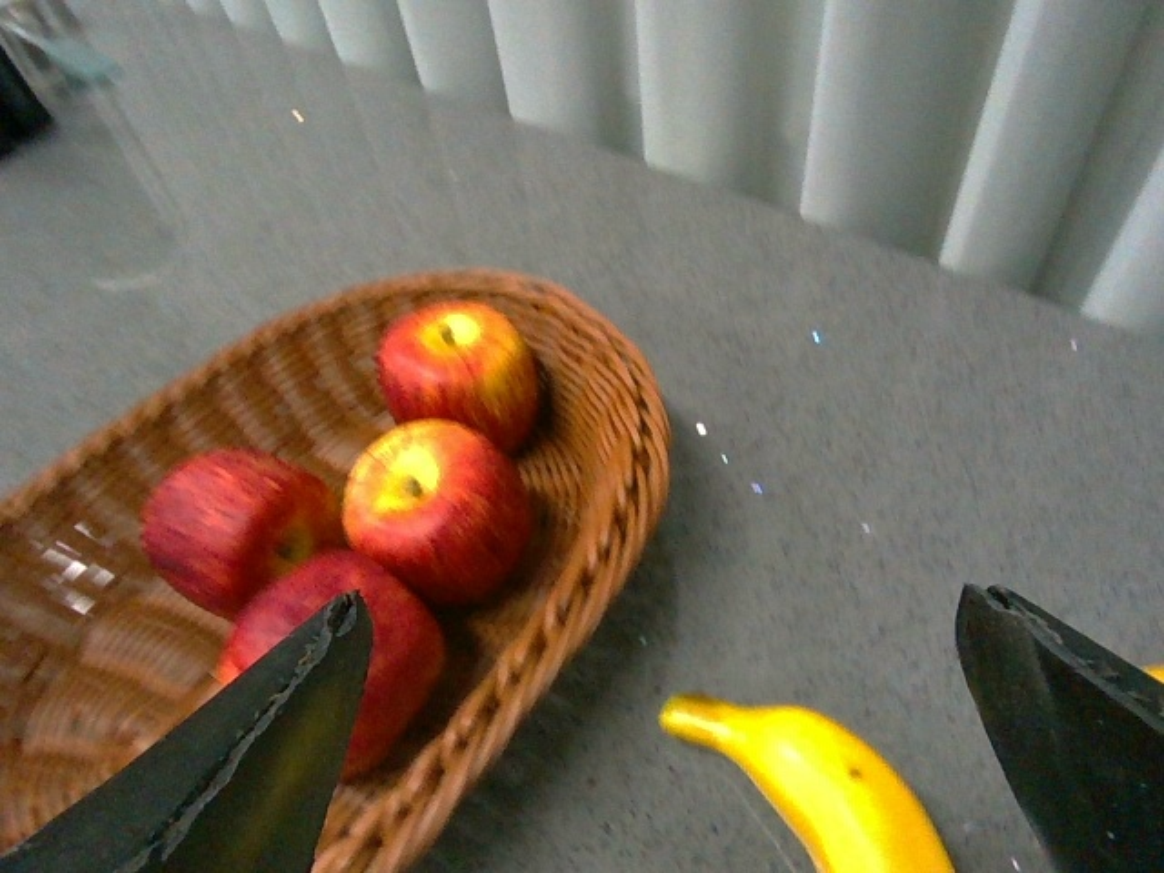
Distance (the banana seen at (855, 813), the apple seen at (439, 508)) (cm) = 16
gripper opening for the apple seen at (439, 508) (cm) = 7
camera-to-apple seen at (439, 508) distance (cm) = 26
